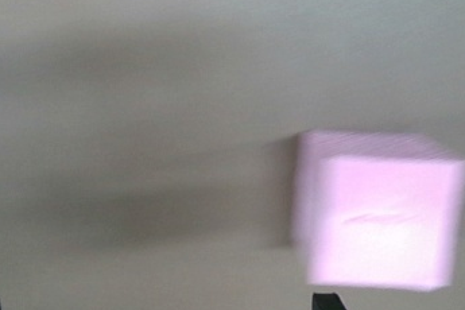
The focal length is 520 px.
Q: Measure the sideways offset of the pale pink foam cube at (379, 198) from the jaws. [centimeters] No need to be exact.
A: 10 right
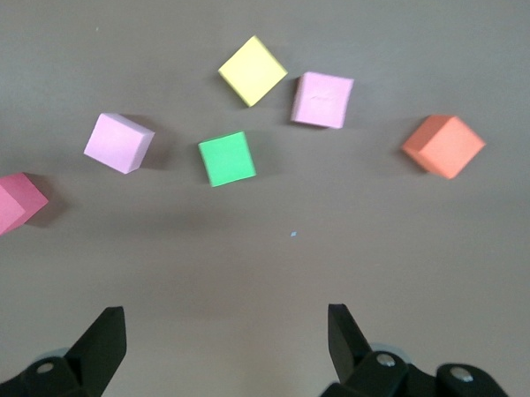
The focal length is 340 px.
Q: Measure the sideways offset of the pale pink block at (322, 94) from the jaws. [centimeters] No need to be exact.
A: 11 right
